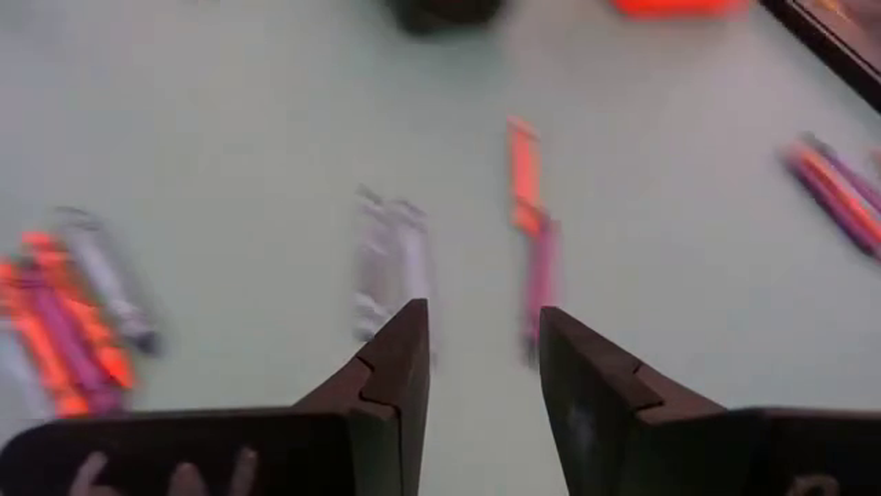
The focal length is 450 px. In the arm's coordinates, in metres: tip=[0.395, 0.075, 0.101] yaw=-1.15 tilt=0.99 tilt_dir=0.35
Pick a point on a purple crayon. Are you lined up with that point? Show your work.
Purple crayon: pixel (102, 393)
Where the gripper would land, going straight down: (450, 416)
Gap right in the picture ≈ -0.134 m
Gap up in the picture ≈ 0.004 m
Picture right, in the arm's axes = (cos(yaw), sin(yaw)) = (cos(-1.15), sin(-1.15)) = (0.408, -0.913)
Picture up, in the arm's axes = (-sin(yaw), cos(yaw)) = (0.913, 0.408)
Move = gap right × picture right + gap up × picture up = -0.134 × (0.408, -0.913) + 0.004 × (0.913, 0.408) = (-0.051, 0.124) m
New position = tip + move = (0.395, 0.075) + (-0.051, 0.124) = (0.344, 0.199) m
Length of the move = √((-0.051)² + 0.124²) = 0.134 m
Lined up (within 0.02 m)? 0.134 ≥ 0.02, so no
